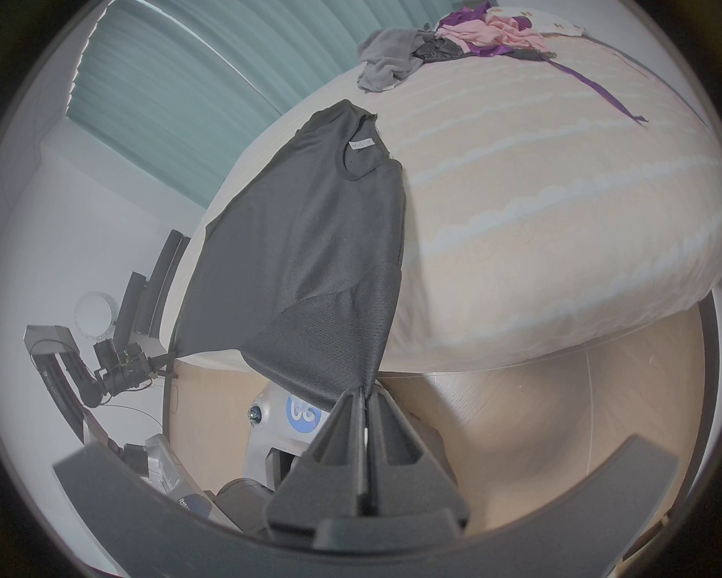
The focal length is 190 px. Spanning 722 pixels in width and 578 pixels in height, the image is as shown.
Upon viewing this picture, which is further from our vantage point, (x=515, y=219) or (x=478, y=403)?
(x=478, y=403)

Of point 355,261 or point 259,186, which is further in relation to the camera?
point 259,186

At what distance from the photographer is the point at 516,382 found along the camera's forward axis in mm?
353

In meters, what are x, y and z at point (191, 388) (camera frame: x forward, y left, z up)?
(1.222, 1.447, -0.852)

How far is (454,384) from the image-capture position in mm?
429

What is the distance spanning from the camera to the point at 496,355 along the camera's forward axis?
13.8 cm

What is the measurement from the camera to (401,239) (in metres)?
0.144

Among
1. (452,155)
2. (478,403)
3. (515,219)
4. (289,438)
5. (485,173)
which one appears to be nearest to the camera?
(515,219)

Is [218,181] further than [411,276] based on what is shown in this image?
Yes

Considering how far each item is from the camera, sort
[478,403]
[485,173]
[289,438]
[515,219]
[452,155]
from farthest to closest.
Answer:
[478,403]
[289,438]
[452,155]
[485,173]
[515,219]

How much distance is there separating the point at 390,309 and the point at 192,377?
6.686 feet

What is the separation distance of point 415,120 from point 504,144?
0.427ft

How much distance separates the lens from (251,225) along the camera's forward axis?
1.055 ft

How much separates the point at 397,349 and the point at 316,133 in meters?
0.427

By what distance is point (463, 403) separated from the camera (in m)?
0.396

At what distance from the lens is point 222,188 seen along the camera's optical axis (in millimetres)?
865

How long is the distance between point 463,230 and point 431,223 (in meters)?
0.025

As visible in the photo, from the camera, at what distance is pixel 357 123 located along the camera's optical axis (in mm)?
257

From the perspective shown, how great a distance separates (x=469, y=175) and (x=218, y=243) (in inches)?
20.69

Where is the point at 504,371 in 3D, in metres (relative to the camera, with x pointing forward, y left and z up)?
(0.379, -0.341, -0.195)

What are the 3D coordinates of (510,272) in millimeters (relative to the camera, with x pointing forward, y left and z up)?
(104, -94, 10)

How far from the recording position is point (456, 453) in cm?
35.6

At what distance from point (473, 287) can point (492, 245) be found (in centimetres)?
3.2
